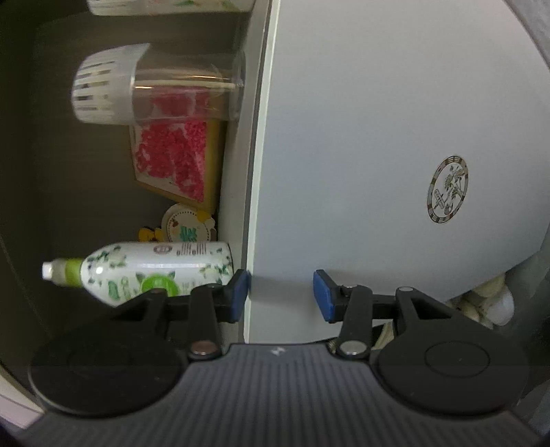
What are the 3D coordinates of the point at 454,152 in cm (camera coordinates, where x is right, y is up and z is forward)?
(12.4, 5.1, 14.9)

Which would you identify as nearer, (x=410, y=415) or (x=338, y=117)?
(x=410, y=415)

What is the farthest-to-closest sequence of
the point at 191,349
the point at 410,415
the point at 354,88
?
the point at 354,88 > the point at 191,349 > the point at 410,415

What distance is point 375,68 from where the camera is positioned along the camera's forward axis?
0.113 m

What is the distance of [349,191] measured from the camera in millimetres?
138

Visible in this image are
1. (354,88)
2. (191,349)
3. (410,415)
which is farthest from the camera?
(354,88)

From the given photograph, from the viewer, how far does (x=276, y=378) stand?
0.050 metres

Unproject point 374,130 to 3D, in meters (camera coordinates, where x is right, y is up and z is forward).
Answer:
(0.051, 0.051, 0.127)

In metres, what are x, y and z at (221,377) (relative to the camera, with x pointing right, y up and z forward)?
(-0.014, -0.035, 0.050)

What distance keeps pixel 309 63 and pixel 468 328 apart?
126 mm

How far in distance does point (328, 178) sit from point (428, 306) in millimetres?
81

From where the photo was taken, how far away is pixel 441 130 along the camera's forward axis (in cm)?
13.8

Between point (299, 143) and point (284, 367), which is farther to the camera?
point (299, 143)

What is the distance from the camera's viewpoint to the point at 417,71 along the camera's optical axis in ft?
0.386

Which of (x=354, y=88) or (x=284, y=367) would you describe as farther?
(x=354, y=88)

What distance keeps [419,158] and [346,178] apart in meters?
0.056

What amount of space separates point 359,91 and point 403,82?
0.032 m

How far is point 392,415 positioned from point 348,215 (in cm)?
11.7

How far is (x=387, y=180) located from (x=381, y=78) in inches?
2.37

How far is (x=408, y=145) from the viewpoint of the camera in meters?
0.136

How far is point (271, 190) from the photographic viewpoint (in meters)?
0.128

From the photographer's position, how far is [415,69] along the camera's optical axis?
0.117 metres

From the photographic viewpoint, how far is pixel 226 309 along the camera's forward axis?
0.095 m
